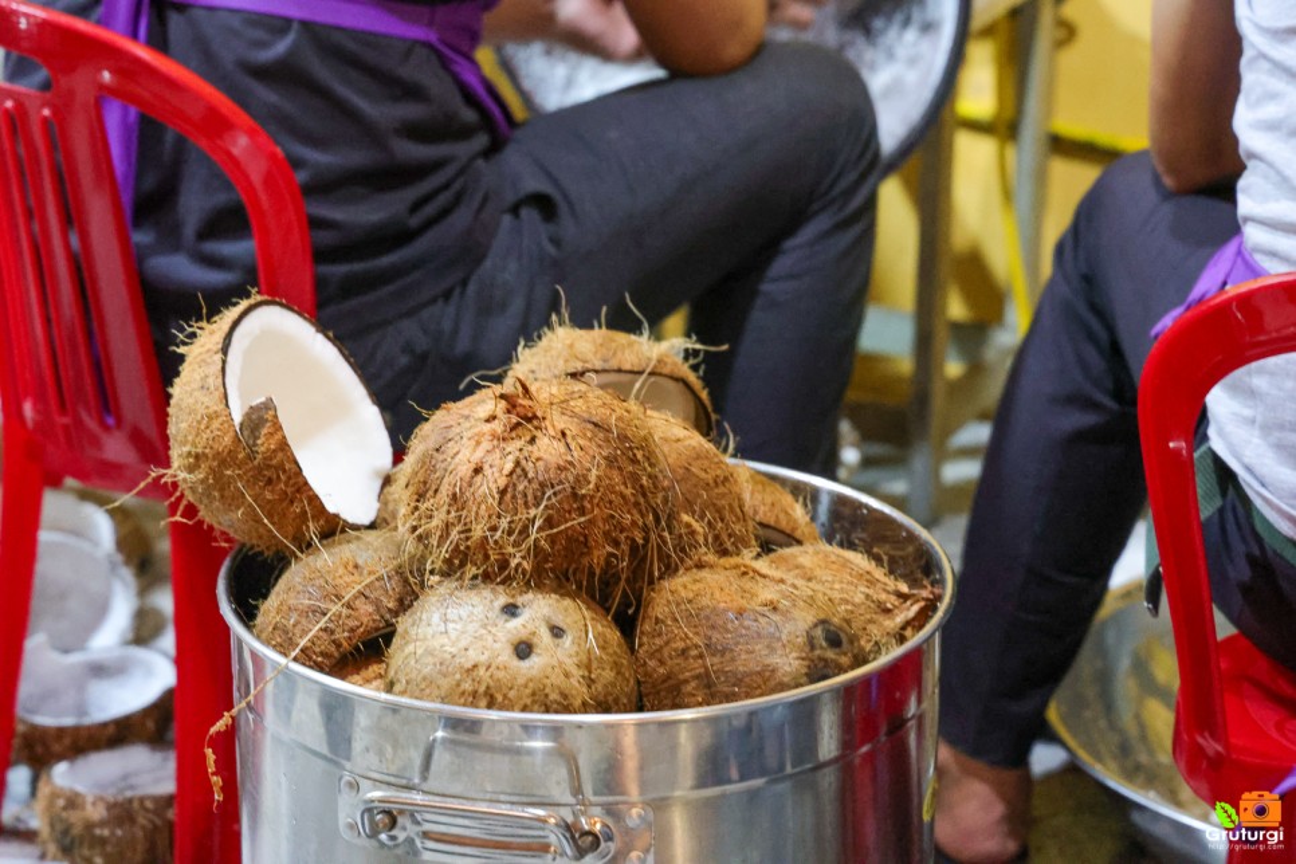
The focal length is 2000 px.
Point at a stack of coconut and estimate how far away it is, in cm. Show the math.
Position in the image: (518, 529)
Opposite edges: (169, 432), (915, 631)
Size in the image = sqrt((915 - 169)^2 + (631 - 432)^2) = 772 px
Real size ≈ 33.4 cm
Distance = focal length * real size / size in the image = 2000 * 33.4 / 772 = 86.5 cm
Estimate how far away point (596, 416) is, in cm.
86.0
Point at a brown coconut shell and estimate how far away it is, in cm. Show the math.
Position in the image: (540, 491)
Opposite edges: (405, 464), (668, 515)
Size in the image = sqrt((668 - 405)^2 + (515 - 464)^2) = 268 px
Real size ≈ 11.3 cm
Distance = focal length * real size / size in the image = 2000 * 11.3 / 268 = 84.3 cm
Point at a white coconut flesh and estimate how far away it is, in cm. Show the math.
Position in the image: (310, 405)
Opposite edges: (248, 311), (377, 513)
Size in the image = sqrt((377 - 248)^2 + (513 - 311)^2) = 240 px
Real size ≈ 11.5 cm
Distance = focal length * real size / size in the image = 2000 * 11.5 / 240 = 95.8 cm
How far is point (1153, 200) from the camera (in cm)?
110.6
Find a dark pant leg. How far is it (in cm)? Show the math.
Position in the image: (1064, 455)
Opposite edges: (973, 756), (1145, 154)
Size in the image = sqrt((1145 - 973)^2 + (756 - 154)^2) = 626 px
Real size ≈ 36.5 cm
Distance = focal length * real size / size in the image = 2000 * 36.5 / 626 = 116.6 cm
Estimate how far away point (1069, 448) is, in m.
1.153
